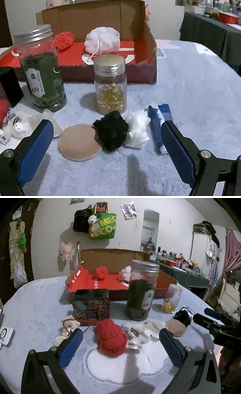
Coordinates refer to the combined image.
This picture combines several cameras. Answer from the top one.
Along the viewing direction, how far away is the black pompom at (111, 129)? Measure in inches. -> About 6.3 in
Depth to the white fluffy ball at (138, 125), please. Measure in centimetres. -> About 17.3 cm
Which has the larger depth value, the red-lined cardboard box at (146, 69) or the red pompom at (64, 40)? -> The red pompom
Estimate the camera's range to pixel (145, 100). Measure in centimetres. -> About 23.9 cm
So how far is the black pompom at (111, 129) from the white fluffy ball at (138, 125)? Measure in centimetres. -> About 3.2 cm
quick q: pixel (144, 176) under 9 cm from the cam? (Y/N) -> N
